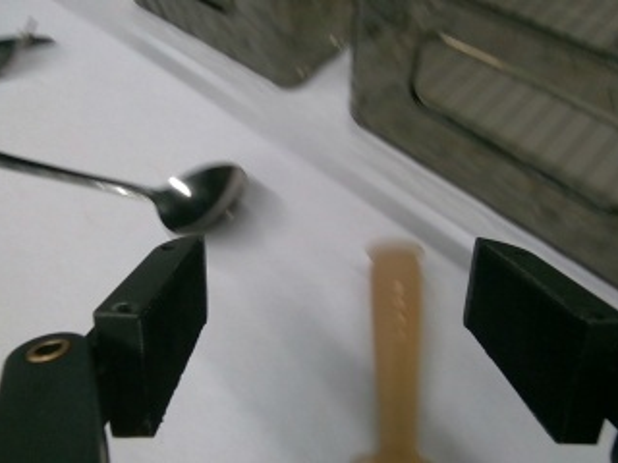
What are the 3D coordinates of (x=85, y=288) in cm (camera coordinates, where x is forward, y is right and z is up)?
(17.1, -9.3, -2.4)

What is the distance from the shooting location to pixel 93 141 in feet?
0.698

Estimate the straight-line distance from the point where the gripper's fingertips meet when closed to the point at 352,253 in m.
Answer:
0.057

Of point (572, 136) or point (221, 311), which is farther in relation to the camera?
point (572, 136)

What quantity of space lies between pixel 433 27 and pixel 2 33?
28.7cm

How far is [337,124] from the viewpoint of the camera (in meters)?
0.204

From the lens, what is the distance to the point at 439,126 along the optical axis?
0.163m

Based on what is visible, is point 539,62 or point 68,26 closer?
point 539,62

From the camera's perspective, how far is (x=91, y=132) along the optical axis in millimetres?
217

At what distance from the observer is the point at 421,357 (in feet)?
0.478

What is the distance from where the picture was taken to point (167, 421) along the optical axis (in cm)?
14.2

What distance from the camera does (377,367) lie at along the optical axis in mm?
142

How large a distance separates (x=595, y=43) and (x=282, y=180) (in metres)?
0.178

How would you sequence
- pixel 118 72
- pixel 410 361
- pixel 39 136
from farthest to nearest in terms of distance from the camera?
pixel 118 72 > pixel 39 136 > pixel 410 361

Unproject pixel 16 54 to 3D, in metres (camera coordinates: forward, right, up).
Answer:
(0.252, -0.181, 0.110)

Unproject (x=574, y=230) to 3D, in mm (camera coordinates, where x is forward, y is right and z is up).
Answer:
(150, 93, 0)

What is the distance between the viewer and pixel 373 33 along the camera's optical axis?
0.516 ft

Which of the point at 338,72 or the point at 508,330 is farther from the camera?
the point at 338,72

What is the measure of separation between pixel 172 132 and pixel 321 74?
0.083 m

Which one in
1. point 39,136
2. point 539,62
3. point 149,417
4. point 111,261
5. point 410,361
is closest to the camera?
point 149,417

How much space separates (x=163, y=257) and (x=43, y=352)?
28 millimetres

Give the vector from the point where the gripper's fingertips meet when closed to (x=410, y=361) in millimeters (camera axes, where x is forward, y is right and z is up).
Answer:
(29, 29, -37)

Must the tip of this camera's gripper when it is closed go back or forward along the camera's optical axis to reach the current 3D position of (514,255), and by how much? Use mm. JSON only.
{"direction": "back", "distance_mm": 24}

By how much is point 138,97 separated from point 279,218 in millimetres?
116

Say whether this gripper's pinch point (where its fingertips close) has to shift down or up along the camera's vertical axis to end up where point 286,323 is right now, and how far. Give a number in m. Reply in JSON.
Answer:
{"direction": "down", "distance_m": 0.028}

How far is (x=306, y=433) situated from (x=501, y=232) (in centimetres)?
10.5

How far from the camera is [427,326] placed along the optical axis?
0.151 meters
